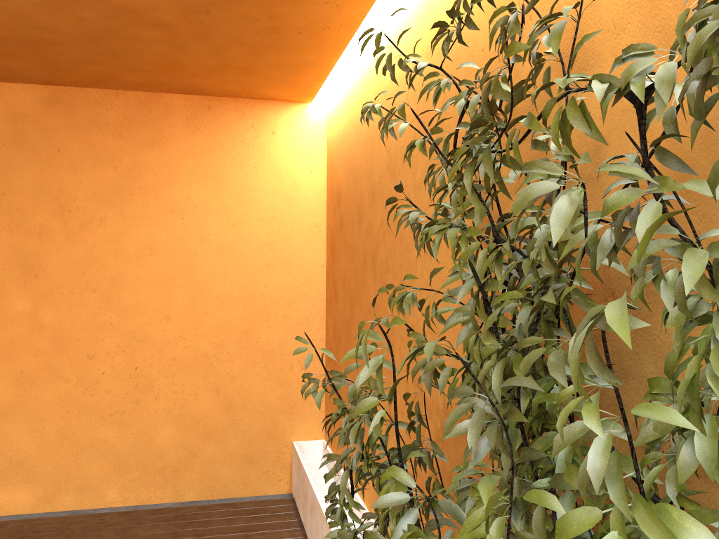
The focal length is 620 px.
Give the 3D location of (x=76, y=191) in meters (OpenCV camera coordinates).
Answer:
(-2.00, -0.55, 4.40)

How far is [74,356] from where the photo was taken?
4416 millimetres

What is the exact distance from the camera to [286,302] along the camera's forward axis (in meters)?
4.75

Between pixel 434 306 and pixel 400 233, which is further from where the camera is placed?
pixel 400 233

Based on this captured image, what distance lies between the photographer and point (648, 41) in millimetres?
1254

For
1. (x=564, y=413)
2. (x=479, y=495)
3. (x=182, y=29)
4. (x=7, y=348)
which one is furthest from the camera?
(x=7, y=348)

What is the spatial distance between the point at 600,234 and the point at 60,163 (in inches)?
159

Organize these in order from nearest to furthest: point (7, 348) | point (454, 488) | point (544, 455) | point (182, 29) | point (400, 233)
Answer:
point (544, 455), point (454, 488), point (400, 233), point (182, 29), point (7, 348)

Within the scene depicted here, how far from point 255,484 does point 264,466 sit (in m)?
0.15

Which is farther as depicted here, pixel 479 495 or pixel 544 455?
pixel 544 455

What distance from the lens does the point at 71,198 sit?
4393 millimetres

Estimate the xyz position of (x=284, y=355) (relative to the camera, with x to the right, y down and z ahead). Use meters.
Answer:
(-0.58, 0.66, 4.76)

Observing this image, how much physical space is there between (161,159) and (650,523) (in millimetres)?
4393

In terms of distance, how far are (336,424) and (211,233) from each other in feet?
5.46

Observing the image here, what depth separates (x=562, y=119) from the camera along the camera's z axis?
998 millimetres

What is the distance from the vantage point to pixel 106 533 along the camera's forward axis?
404cm

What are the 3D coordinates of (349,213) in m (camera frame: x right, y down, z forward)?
(-0.07, -0.36, 4.00)

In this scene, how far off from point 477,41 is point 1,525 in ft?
14.0

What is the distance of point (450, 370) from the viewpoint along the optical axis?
1.42 m

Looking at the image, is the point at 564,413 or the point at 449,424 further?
the point at 449,424

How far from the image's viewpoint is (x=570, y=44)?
5.01 feet

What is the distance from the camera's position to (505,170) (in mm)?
1863

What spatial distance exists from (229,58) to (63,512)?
3.32 m
